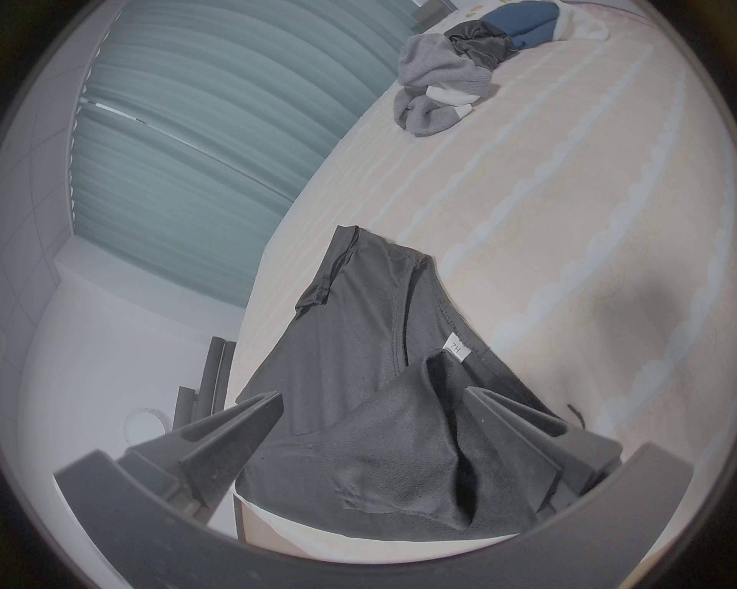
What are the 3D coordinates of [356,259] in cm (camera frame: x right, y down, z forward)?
(-1.5, -4.7, 26.5)

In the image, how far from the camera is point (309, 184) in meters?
1.035

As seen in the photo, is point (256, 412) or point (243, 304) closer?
point (256, 412)

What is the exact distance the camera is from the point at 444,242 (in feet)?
0.570

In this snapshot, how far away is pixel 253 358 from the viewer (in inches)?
20.63

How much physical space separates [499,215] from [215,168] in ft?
5.927

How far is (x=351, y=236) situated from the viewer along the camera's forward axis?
0.923 feet

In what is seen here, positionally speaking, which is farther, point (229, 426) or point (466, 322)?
point (466, 322)

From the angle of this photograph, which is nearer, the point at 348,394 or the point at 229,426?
the point at 229,426

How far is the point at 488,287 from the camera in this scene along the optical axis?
13.0 centimetres

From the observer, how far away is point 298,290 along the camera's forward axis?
1.353 ft

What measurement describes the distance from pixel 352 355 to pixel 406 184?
0.235m

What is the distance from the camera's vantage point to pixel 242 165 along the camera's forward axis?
114.1 centimetres

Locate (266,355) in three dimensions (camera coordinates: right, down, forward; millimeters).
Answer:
(-242, 146, 436)

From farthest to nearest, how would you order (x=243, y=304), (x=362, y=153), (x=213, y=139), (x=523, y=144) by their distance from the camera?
(x=243, y=304)
(x=213, y=139)
(x=362, y=153)
(x=523, y=144)

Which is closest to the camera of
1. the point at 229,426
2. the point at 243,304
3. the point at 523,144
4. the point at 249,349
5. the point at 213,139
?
the point at 229,426

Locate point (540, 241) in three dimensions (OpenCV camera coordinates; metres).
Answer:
(0.121, -0.037, 0.109)

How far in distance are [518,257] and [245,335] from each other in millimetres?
936

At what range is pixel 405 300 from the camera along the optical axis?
178 mm

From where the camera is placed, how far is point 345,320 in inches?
9.42

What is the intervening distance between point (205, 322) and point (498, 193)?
2.751m

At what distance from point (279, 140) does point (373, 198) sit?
131.8 centimetres

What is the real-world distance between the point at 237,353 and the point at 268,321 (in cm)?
44.9
